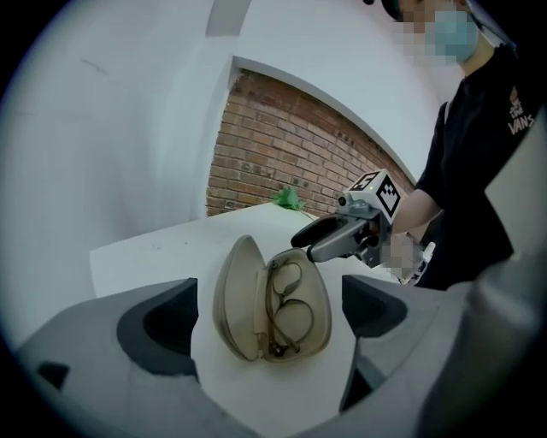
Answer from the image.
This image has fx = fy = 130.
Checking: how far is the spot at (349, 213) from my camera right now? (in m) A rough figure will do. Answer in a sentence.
Measured from the camera, the spot at (349, 213) is 0.20 m away.

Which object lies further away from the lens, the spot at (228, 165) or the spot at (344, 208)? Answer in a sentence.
Out of the spot at (228, 165) and the spot at (344, 208), the one further from the camera is the spot at (228, 165).

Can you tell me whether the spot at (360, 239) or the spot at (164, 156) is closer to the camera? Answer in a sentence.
Comparing the spot at (360, 239) with the spot at (164, 156), the nearer to the camera is the spot at (360, 239).

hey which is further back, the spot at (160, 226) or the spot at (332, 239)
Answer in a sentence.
Between the spot at (160, 226) and the spot at (332, 239), the greater distance from the camera belongs to the spot at (160, 226).

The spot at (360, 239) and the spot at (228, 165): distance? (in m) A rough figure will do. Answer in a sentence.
In the real scene, the spot at (360, 239) and the spot at (228, 165) are separated by 0.68 m, point to point.

